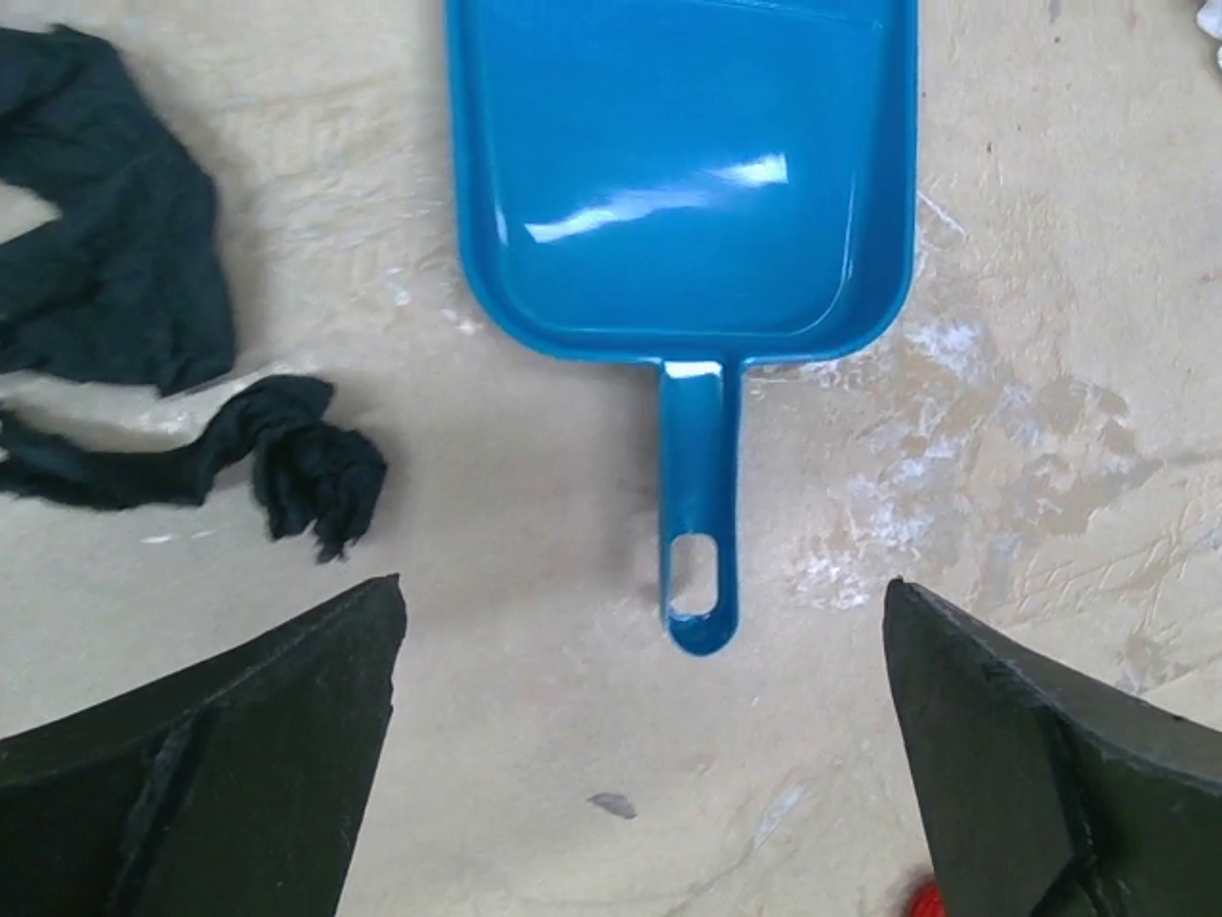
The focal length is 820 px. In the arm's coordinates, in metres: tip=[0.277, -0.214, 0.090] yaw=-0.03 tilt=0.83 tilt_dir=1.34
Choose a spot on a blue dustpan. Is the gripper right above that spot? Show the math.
Blue dustpan: pixel (686, 172)
Going straight down, the gripper lands at: (591, 545)
Offset right in the picture ≈ 0.023 m
Offset up in the picture ≈ 0.100 m
Picture right, in the arm's axes = (cos(yaw), sin(yaw)) = (cos(-0.03), sin(-0.03)) = (1.000, -0.030)
Picture up, in the arm's axes = (-sin(yaw), cos(yaw)) = (0.030, 1.000)
Move = offset right × picture right + offset up × picture up = 0.023 × (1.000, -0.030) + 0.100 × (0.030, 1.000) = (0.026, 0.099) m
New position = tip + move = (0.277, -0.214) + (0.026, 0.099) = (0.303, -0.115) m
Length of the move = √(0.026² + 0.099²) = 0.102 m
Lined up (within 0.02 m)? 0.102 ≥ 0.02, so no
